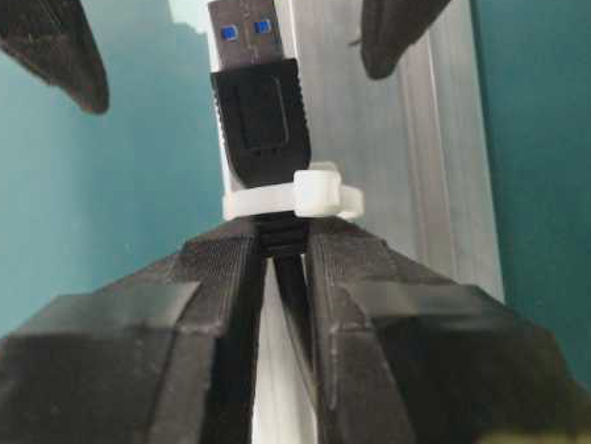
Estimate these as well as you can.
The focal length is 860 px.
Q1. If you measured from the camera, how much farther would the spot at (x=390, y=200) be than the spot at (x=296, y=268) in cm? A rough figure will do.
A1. 3

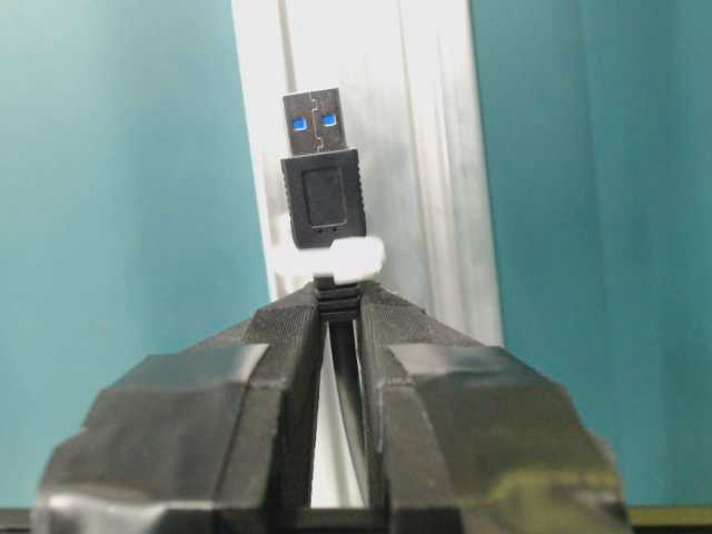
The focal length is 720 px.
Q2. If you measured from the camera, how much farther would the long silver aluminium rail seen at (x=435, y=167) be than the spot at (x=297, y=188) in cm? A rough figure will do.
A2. 5

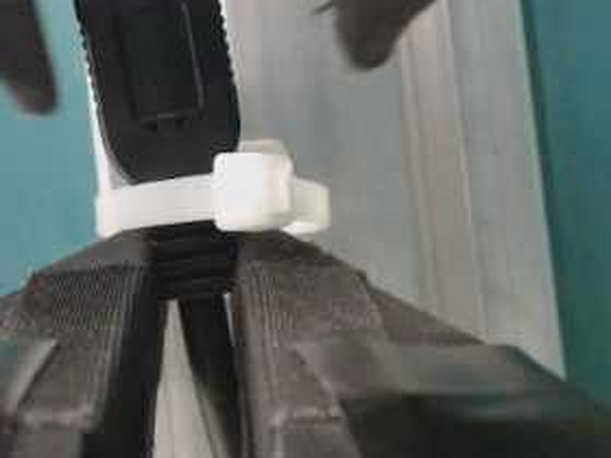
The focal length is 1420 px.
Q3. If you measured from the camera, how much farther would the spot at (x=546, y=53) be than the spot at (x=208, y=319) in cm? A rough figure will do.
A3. 6

